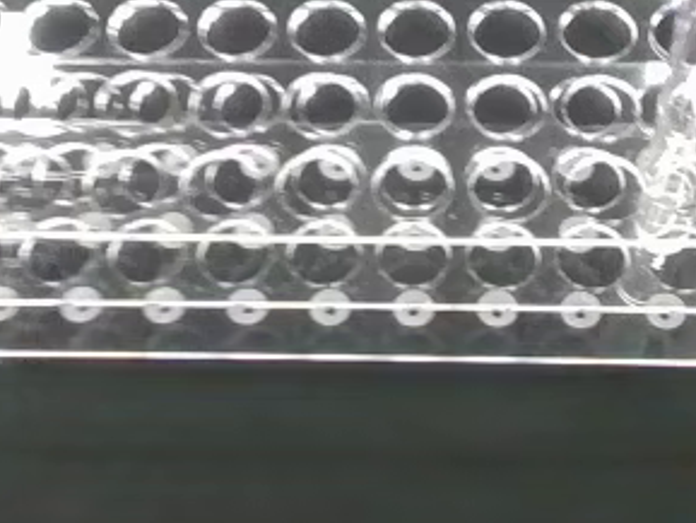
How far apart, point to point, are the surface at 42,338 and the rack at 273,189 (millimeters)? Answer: approximately 85 mm
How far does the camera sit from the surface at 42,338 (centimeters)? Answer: approximately 41.8 cm
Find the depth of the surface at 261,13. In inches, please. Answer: approximately 15.3 in
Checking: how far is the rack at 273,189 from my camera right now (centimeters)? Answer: approximately 38.3 cm
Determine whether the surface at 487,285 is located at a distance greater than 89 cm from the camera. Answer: no
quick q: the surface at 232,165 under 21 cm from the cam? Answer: no
